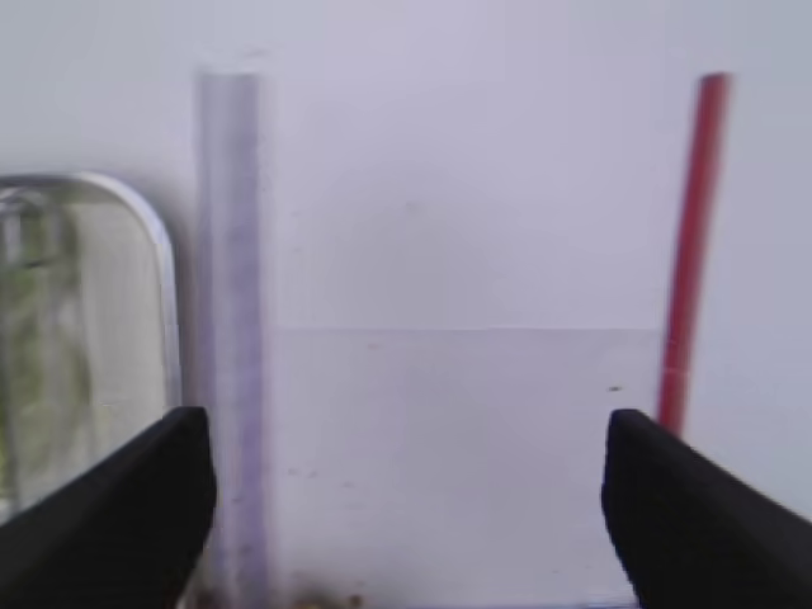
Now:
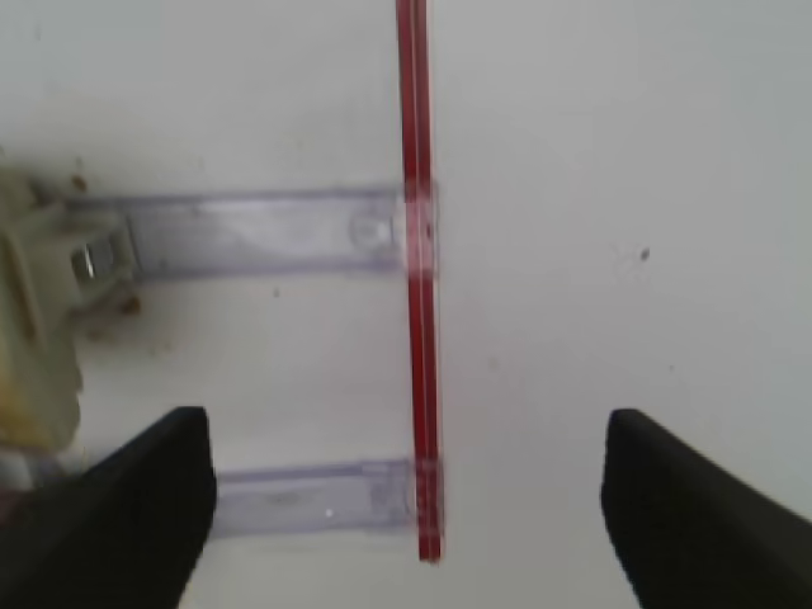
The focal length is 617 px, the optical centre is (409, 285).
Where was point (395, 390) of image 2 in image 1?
out of view
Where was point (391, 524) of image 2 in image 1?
out of view
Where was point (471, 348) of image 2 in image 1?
out of view
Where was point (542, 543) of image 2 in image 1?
out of view
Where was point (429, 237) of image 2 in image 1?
out of view
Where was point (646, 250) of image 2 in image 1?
out of view
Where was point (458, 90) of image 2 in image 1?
hidden
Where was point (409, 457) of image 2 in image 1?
out of view
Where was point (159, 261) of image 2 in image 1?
out of view
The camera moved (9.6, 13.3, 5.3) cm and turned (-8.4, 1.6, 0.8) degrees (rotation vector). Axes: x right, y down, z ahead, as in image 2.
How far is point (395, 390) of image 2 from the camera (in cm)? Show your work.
Match in image 1: out of view, so can't triangulate
Depth by eye ≈ 26.1 cm
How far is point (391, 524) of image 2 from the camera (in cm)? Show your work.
Match in image 1: out of view, so can't triangulate
Depth by eye ≈ 28.5 cm
